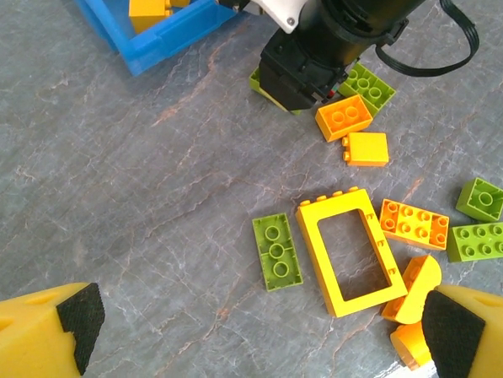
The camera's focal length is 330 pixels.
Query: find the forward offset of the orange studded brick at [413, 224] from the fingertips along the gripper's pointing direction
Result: About 191 mm.
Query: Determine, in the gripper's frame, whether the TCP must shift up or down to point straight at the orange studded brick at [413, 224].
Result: For pointing at the orange studded brick at [413, 224], the required vertical shift in the gripper's own frame is down.
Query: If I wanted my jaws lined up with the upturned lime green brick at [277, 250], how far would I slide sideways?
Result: For the upturned lime green brick at [277, 250]: 13 mm right.
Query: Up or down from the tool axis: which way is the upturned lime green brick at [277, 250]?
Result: In the end effector's frame, the vertical direction toward the upturned lime green brick at [277, 250] is down.
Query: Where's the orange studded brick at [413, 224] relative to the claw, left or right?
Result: I'm going with right.
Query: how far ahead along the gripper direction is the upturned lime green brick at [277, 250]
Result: It's 170 mm.
